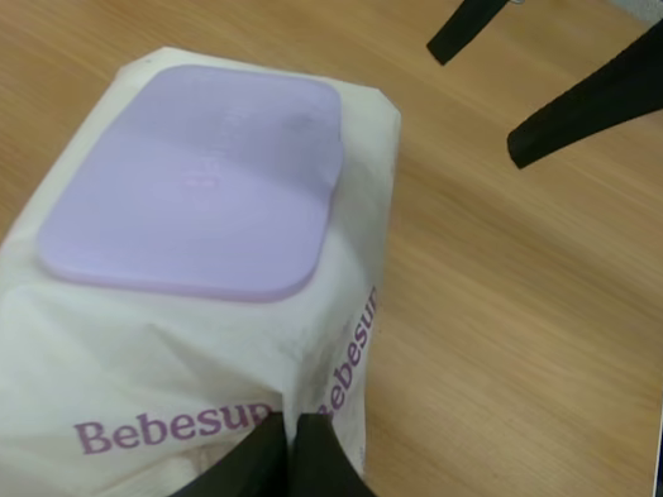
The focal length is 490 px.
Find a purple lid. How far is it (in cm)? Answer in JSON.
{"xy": [200, 196], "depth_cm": 14.1}
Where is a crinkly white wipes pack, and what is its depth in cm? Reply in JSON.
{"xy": [87, 398], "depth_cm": 11.7}
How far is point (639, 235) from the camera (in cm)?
32.8
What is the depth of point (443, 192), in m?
0.30
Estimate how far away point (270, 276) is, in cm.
13.0
